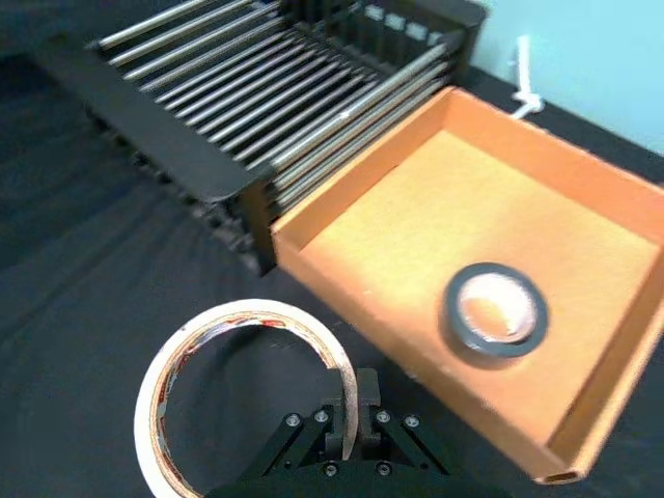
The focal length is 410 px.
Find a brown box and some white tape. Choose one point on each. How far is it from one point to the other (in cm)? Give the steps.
Brown box: pixel (467, 184), depth ≈ 32.3 cm
White tape: pixel (164, 481), depth ≈ 16.0 cm
Offset across the image ≈ 22.6 cm
Depth offset = 32.3 − 16.0 = 16.3 cm
Total distance = √(offset across the image² + depth offset²) = √(22.6² + 16.3²) = 27.9 cm
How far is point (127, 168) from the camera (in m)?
0.34
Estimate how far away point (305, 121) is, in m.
0.36
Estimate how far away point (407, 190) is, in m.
0.32
